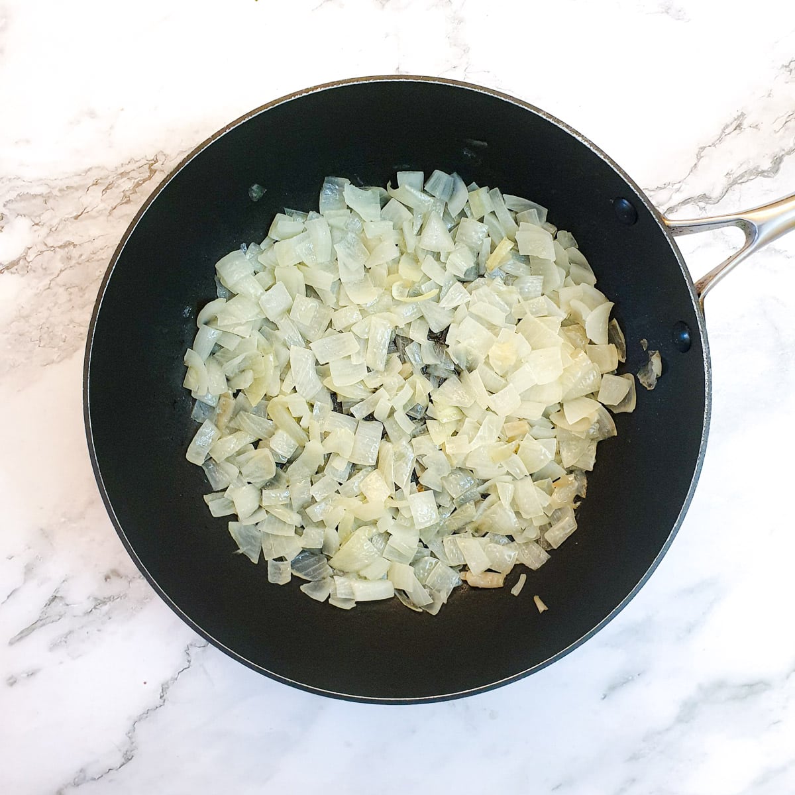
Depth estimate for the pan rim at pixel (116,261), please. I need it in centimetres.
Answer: Around 48.2 cm.
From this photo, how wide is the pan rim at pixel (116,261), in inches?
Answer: I'd estimate 11.0 in.
